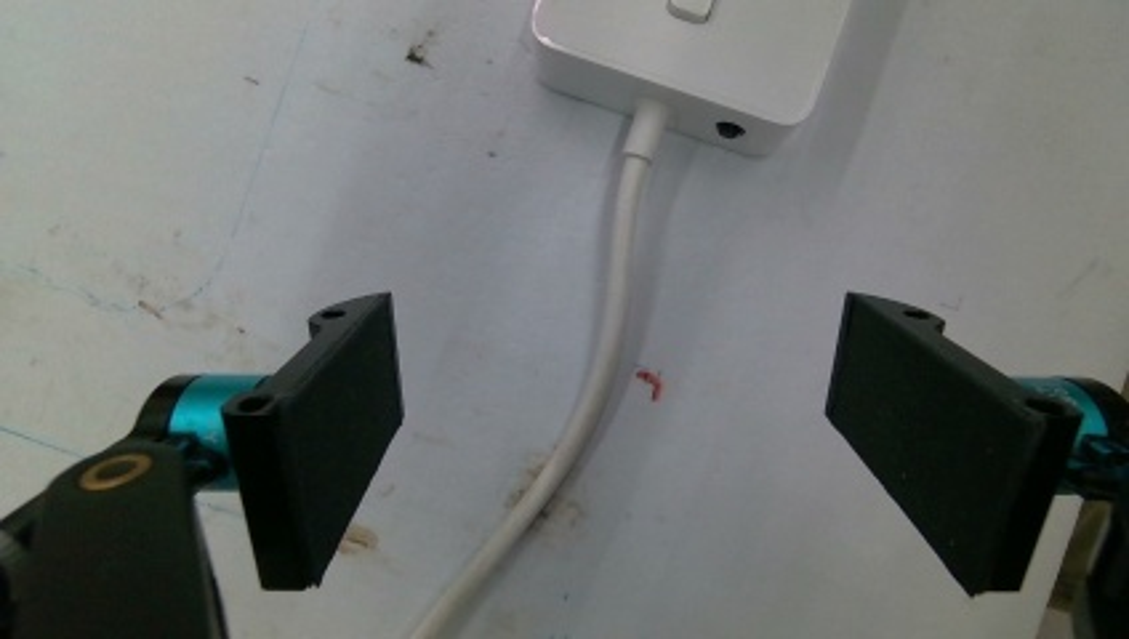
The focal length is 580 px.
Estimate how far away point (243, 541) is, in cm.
19.7
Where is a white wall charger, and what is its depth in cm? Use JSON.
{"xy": [728, 59], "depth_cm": 16.5}
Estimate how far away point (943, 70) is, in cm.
19.1
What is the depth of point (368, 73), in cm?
19.8
